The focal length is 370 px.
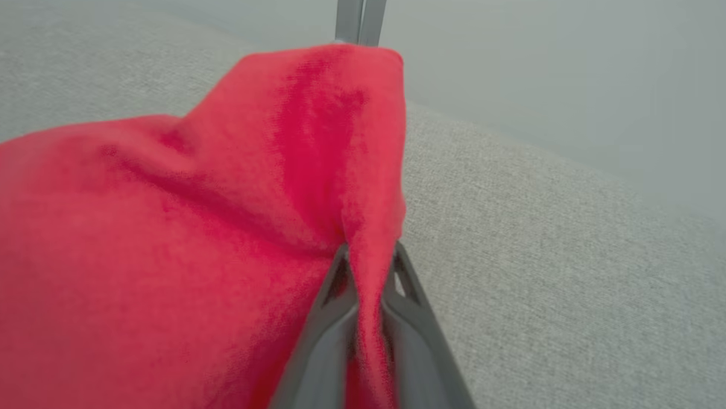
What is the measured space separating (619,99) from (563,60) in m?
0.097

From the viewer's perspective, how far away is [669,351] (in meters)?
0.177

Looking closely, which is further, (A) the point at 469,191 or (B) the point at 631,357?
(A) the point at 469,191

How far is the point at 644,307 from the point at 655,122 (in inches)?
17.69

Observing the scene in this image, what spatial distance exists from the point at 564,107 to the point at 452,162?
0.399m

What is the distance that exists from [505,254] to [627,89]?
0.452m

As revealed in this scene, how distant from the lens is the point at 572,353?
16.6 cm

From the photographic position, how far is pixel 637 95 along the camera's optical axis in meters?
0.503

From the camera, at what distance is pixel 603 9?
454 mm

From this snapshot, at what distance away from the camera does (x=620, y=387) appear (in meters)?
0.159

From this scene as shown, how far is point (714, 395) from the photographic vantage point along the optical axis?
0.165m

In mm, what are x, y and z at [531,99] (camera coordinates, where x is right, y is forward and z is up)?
(252, 559, 156)

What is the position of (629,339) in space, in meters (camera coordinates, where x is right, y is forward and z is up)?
(0.130, 0.177, -0.066)

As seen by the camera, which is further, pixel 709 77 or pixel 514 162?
pixel 709 77

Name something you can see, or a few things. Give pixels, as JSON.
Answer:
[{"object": "red cloth", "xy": [103, 251]}]

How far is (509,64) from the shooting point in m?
0.536

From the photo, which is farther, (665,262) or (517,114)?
(517,114)

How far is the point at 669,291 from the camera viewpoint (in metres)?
0.204
